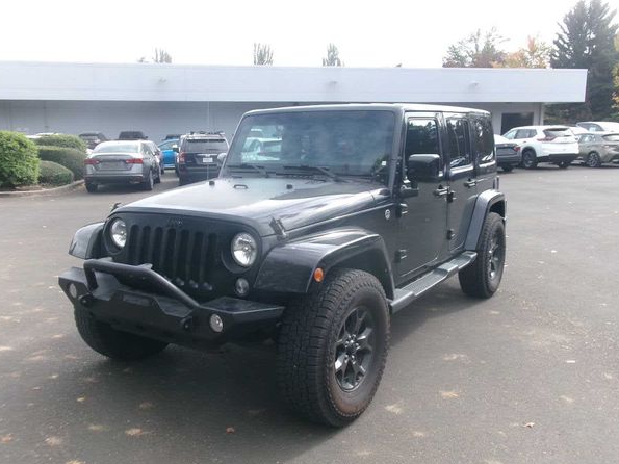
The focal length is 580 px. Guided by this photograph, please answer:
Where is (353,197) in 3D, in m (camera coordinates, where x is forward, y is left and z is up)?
(4.06, -0.31, 0.24)

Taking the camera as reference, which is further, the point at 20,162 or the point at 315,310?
the point at 20,162

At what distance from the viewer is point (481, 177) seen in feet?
20.4

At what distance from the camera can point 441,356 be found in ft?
15.5

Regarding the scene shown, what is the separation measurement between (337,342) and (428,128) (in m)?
2.35

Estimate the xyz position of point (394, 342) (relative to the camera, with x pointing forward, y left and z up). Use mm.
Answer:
(5032, -739, -960)

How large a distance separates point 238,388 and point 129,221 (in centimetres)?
141

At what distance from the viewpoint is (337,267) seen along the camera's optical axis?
12.0ft

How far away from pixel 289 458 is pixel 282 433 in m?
0.28

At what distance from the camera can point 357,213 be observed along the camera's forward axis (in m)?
4.00

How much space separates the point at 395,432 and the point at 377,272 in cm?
107

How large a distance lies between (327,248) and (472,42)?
81743mm

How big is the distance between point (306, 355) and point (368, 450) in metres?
0.67

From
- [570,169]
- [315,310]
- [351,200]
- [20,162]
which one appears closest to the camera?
[315,310]

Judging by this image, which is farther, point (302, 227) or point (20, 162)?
point (20, 162)

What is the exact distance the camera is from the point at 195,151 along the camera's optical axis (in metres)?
16.4

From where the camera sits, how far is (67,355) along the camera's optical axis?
4741 mm

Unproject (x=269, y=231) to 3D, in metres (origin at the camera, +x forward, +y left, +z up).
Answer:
(3.44, 0.23, 0.00)

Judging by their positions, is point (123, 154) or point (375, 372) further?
point (123, 154)

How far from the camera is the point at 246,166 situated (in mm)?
4982

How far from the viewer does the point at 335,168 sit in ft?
15.0

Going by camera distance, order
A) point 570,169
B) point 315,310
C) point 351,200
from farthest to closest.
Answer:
1. point 570,169
2. point 351,200
3. point 315,310

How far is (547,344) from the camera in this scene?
4924 mm
